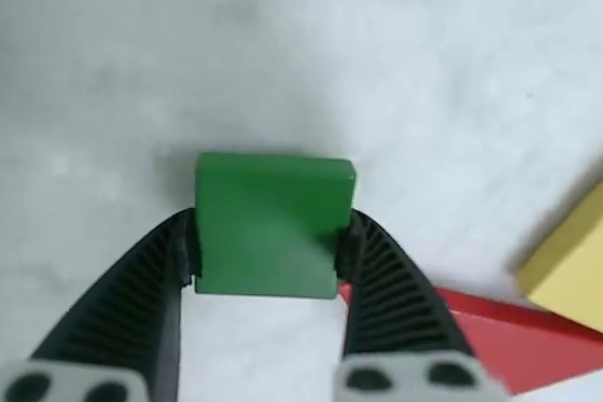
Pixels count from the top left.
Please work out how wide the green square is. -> 3.6 cm
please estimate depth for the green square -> 11.8 cm
